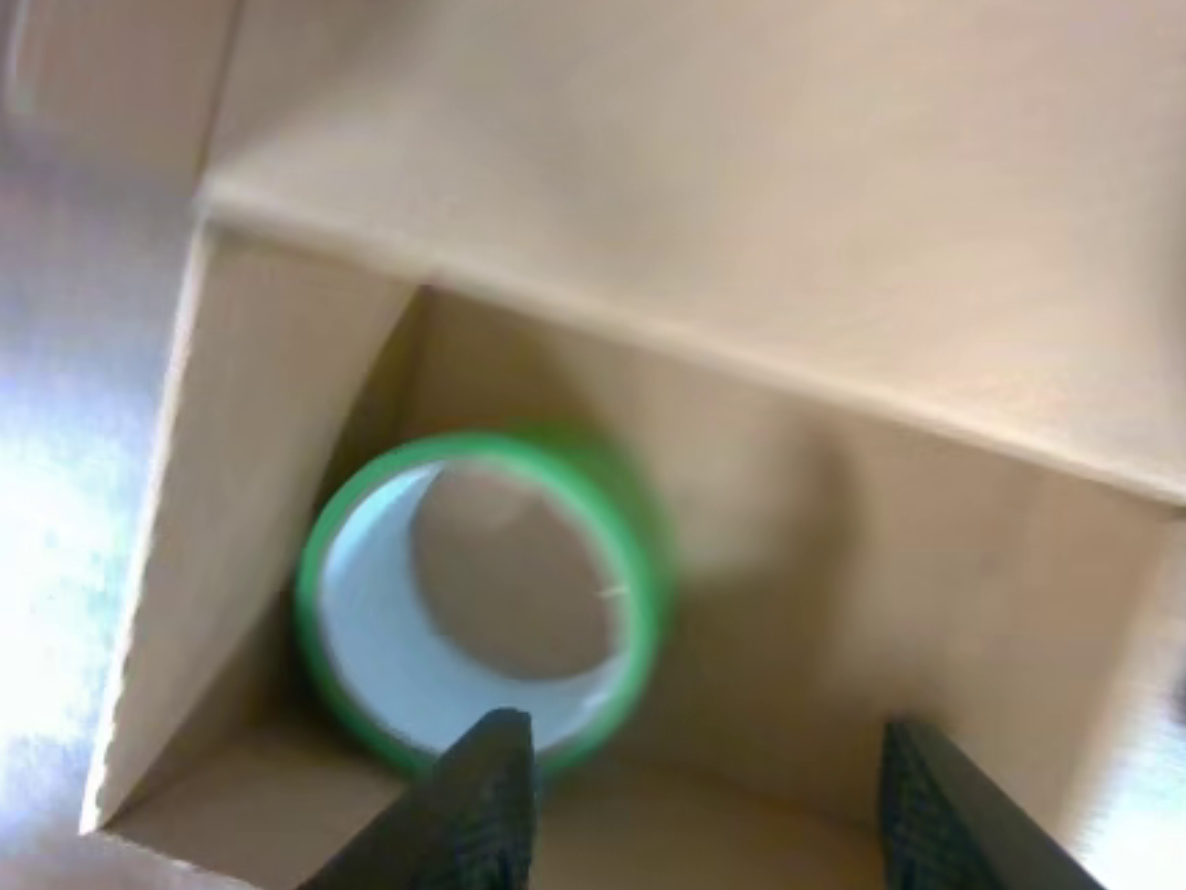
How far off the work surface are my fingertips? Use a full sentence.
To bring its tips level with the work surface, the hand must descend 16.8 cm.
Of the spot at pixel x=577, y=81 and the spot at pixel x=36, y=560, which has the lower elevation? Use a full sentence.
Of the spot at pixel x=577, y=81 and the spot at pixel x=36, y=560, the spot at pixel x=36, y=560 is lower.
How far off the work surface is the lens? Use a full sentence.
The camera is 25.7 cm above the work surface.
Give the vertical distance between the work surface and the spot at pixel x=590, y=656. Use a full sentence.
Relative to the work surface, the height of the spot at pixel x=590, y=656 is 0.0 cm.
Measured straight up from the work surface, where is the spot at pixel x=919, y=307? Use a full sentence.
The spot at pixel x=919, y=307 is 9.9 cm above the work surface.
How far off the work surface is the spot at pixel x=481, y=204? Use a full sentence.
The spot at pixel x=481, y=204 is 10.0 cm above the work surface.
